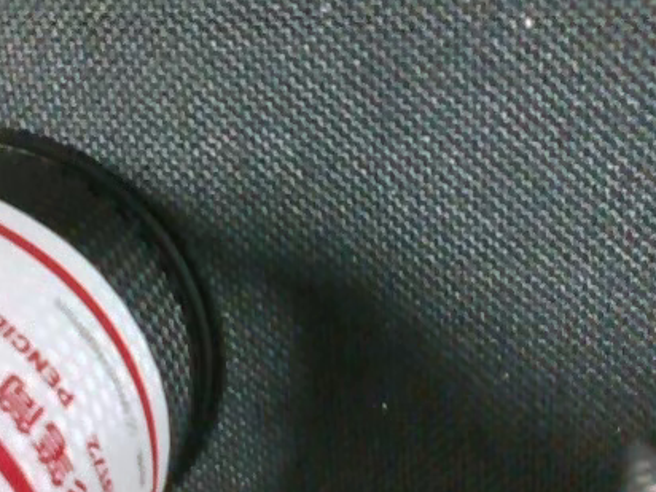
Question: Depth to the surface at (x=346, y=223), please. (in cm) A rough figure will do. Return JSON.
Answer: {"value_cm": 17}

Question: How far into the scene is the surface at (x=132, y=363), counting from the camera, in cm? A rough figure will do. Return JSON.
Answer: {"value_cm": 13}

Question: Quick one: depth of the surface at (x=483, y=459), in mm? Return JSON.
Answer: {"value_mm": 177}

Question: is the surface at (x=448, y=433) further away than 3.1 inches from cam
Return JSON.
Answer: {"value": true}

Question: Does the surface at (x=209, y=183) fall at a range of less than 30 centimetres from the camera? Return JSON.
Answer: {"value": true}

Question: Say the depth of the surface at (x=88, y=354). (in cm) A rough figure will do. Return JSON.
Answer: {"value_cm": 12}

